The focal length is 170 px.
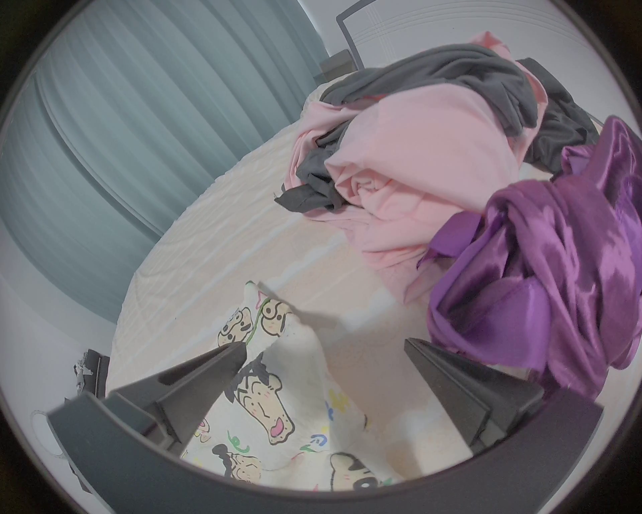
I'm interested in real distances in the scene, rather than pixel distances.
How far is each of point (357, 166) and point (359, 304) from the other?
9.7 centimetres

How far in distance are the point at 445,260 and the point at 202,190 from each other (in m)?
1.324

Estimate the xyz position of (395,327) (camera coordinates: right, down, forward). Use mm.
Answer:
(50, 46, 104)

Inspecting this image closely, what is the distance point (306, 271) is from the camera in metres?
0.164

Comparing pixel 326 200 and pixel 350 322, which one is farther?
pixel 326 200

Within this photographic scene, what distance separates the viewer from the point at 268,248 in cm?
21.3

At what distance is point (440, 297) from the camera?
0.214 ft

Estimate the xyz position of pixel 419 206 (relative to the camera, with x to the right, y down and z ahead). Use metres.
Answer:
(0.064, -0.033, 0.102)

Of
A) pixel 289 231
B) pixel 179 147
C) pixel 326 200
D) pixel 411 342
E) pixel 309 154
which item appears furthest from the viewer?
pixel 179 147

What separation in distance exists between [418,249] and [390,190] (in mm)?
46

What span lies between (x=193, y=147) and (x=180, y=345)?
1.168m

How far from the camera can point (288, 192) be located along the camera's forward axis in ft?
0.528

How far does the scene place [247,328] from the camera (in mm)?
148

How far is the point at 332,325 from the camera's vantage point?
0.124 metres

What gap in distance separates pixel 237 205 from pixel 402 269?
0.371 m

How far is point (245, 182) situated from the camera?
1.434 ft

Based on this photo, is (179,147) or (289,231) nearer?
(289,231)

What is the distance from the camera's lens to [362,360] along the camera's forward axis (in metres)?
0.102

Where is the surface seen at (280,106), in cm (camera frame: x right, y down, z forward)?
(-26.2, -98.7, 89.3)

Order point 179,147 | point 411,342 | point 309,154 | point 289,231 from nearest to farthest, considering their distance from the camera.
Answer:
1. point 411,342
2. point 309,154
3. point 289,231
4. point 179,147

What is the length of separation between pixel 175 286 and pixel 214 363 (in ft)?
1.172

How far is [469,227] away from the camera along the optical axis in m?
0.072

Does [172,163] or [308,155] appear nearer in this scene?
[308,155]
